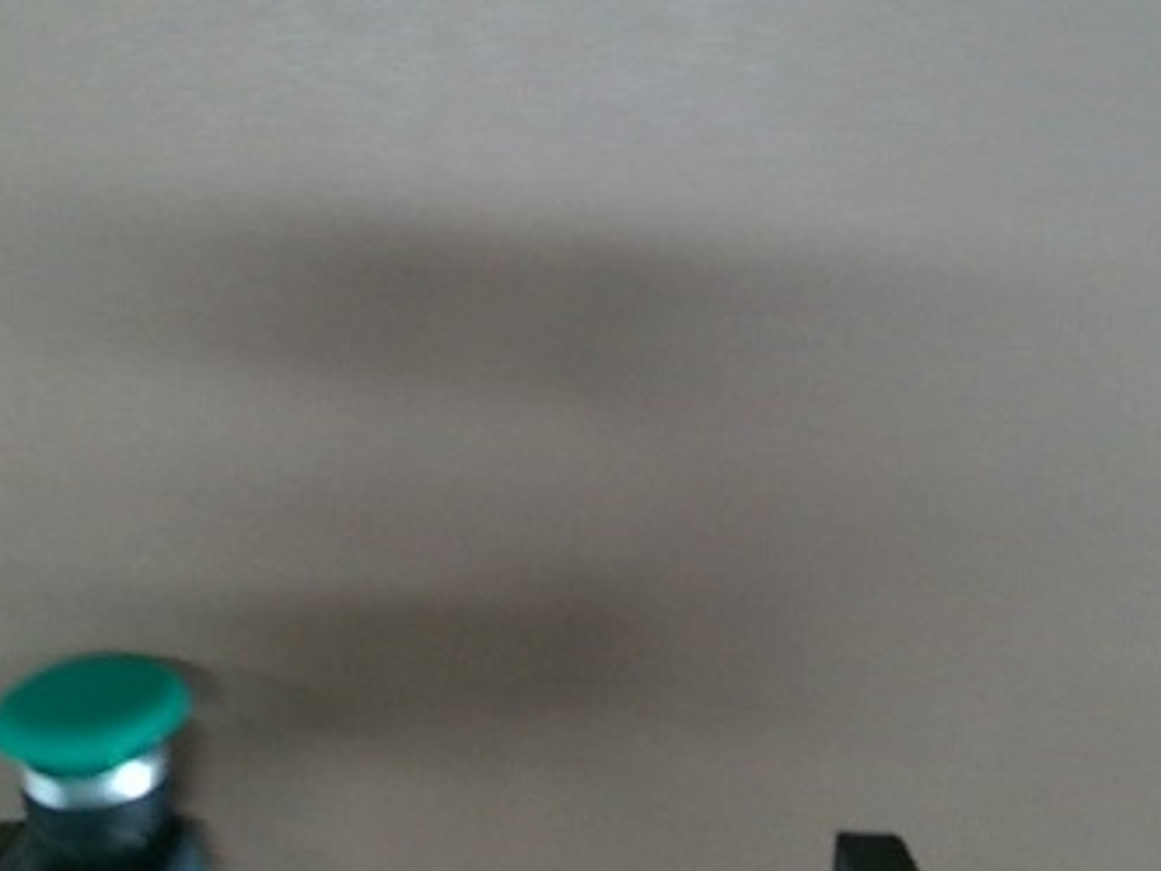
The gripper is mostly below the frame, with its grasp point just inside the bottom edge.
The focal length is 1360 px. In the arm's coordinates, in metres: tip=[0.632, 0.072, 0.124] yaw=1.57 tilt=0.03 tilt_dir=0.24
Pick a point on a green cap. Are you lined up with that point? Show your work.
Green cap: at (89, 715)
Going straight down, the gripper lands at: (476, 566)
Error right in the image ~ -0.077 m
Error up in the image ~ -0.023 m
Image right, in the arm's axes = (cos(yaw), sin(yaw)) = (cos(1.57), sin(1.57)) = (0.001, 1.000)
Image up, in the arm's axes = (-sin(yaw), cos(yaw)) = (-1.000, 0.001)
Move = error right * image right + error up * image up = -0.077 * (0.001, 1.000) + (-0.023) * (-1.000, 0.001) = (0.023, -0.077) m
Goal = tip + move = (0.632, 0.072) + (0.023, -0.077) = (0.655, -0.005) m
Length of the move = sqrt(0.023**2 + (-0.077)**2) = 0.080 m
Lined up (within 0.02 m)? 0.080 >= 0.02, so no
